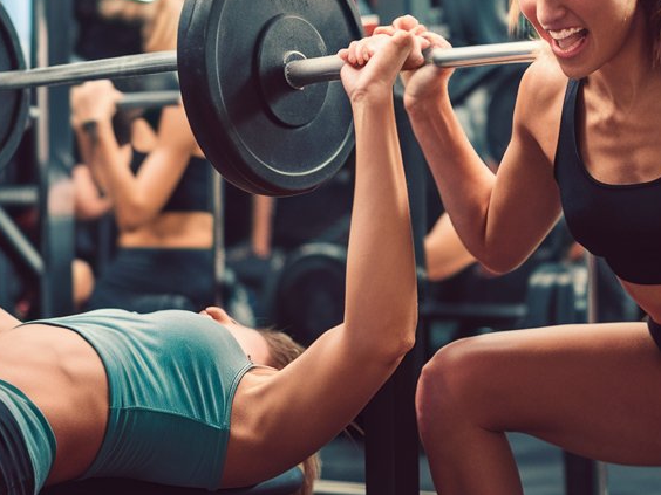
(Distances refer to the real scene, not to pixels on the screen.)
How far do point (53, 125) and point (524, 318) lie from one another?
1.58 metres

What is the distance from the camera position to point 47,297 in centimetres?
394

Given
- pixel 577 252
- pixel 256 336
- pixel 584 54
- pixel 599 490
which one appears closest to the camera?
pixel 584 54

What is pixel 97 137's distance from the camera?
167 inches

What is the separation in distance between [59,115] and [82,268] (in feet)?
2.72

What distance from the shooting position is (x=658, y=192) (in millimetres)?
1642

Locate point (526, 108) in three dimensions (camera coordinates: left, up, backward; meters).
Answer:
(-0.30, 0.21, -1.88)

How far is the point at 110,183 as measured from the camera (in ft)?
13.9

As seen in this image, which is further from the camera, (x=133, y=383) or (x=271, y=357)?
(x=271, y=357)

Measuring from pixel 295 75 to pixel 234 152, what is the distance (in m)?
0.17

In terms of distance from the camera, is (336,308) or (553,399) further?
(336,308)

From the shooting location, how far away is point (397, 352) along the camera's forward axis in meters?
1.69

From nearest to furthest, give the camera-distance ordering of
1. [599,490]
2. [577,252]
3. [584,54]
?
[584,54]
[599,490]
[577,252]

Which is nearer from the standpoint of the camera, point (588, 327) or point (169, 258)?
point (588, 327)

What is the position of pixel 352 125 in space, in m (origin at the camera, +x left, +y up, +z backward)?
(-0.04, 0.22, -2.27)

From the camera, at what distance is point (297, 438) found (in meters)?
1.76

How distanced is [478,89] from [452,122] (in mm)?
2607

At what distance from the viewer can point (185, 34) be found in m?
1.91

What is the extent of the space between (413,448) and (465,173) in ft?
1.40

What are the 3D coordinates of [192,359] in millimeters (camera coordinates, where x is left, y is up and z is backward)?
(195, -159, -1801)

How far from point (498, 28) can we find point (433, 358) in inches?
98.4

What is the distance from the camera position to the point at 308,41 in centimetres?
211

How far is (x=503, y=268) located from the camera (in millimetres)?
1956
